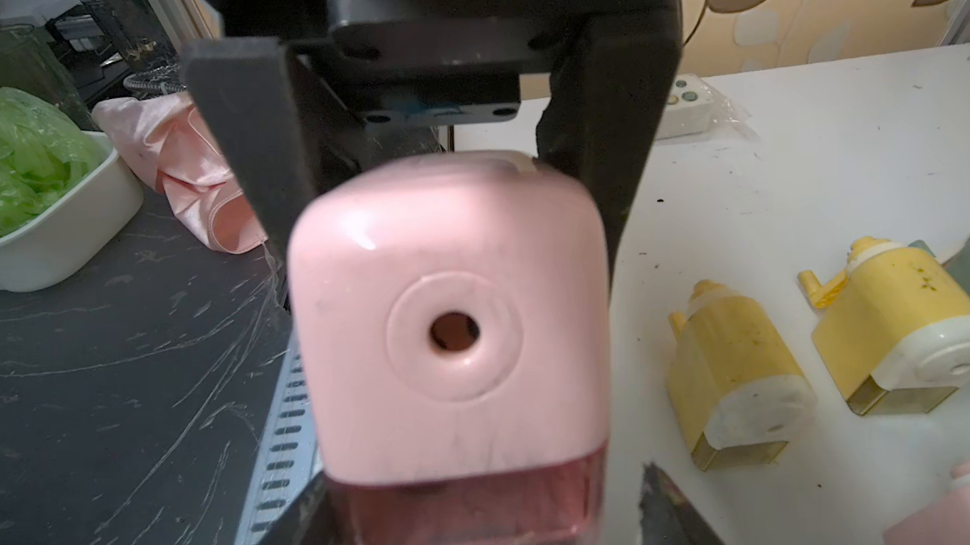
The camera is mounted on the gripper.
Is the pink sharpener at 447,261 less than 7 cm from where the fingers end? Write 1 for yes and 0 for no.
1
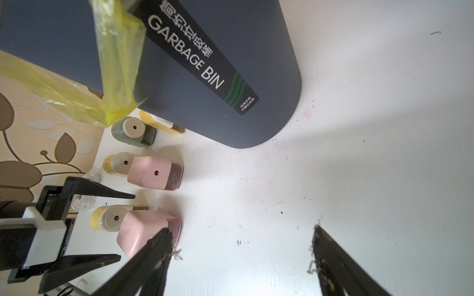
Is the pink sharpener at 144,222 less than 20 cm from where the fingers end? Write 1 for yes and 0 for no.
0
